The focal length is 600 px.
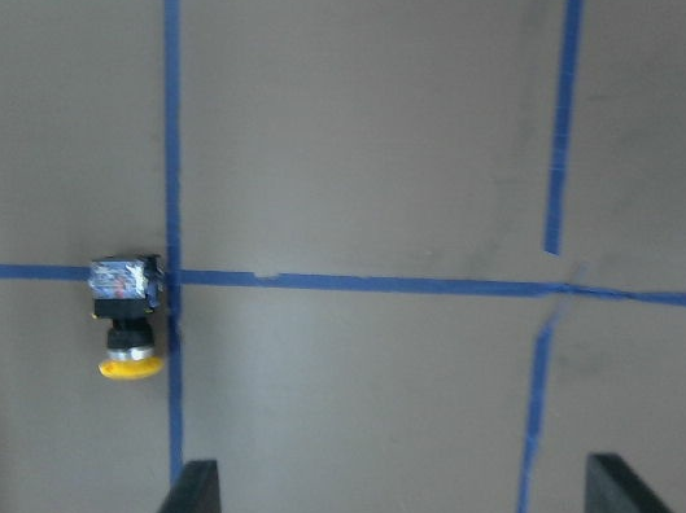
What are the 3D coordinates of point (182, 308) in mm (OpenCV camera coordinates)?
(-107, 35, 401)

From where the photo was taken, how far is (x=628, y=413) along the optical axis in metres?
0.385

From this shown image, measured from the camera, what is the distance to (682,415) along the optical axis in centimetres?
38.2

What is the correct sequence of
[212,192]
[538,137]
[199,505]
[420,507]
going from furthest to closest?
[420,507] → [212,192] → [538,137] → [199,505]

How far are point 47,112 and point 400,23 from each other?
0.751 ft

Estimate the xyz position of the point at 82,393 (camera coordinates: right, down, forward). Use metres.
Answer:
(-0.180, 0.094, 0.419)

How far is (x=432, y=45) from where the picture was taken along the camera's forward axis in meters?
0.357

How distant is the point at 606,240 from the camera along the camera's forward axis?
36.8cm

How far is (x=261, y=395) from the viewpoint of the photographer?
16.01 inches

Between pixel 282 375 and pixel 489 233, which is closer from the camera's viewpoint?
pixel 489 233

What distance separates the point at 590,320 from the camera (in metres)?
0.377

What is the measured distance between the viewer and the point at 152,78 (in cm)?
37.6

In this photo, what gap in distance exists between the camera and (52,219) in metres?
0.399

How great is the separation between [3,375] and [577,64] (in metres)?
0.428

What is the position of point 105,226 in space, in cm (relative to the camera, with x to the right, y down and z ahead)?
(-15.5, -2.0, 39.6)

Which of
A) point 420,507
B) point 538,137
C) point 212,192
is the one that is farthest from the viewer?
point 420,507

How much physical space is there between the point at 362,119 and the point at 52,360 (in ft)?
0.875

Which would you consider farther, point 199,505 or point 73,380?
point 73,380

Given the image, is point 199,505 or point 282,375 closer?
point 199,505

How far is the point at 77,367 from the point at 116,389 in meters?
0.031

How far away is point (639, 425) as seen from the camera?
386 millimetres

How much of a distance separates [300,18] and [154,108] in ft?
0.349

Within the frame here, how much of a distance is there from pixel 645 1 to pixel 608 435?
0.879ft
